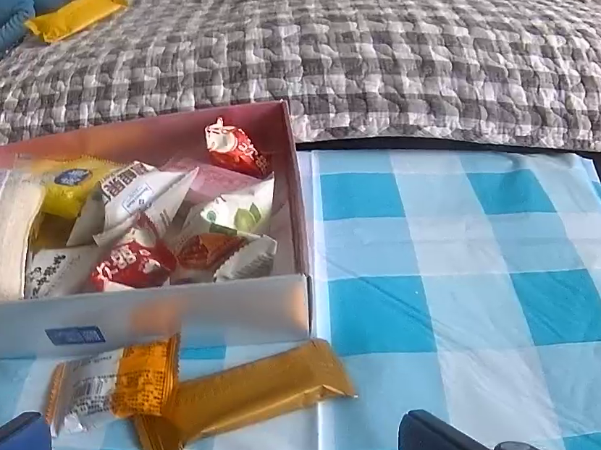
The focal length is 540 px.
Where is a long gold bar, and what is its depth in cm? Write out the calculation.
Location: (250, 395)
Opposite edges: (138, 437), (341, 362)
Span in pixels = sqrt((341 - 138)^2 + (437 - 362)^2) = 216 px
Physical span ≈ 10.5 cm
Depth = focal length * physical span / span in pixels = 540 * 10.5 / 216 = 26.2 cm
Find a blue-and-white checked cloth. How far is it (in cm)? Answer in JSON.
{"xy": [446, 305], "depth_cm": 28.0}
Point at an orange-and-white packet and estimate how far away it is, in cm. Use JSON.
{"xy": [113, 385], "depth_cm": 25.7}
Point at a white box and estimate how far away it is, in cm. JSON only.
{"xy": [199, 317], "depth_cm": 27.0}
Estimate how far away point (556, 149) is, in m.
0.377
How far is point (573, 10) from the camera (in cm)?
43.8
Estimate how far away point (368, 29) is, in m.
0.411
